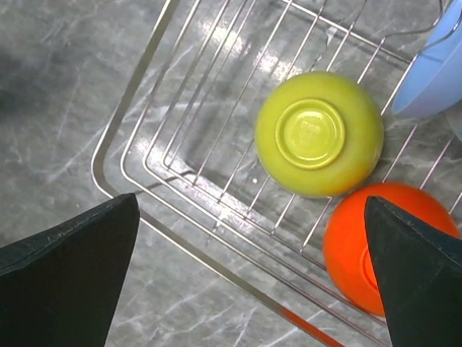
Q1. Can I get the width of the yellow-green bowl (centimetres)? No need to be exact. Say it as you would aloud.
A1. ten centimetres

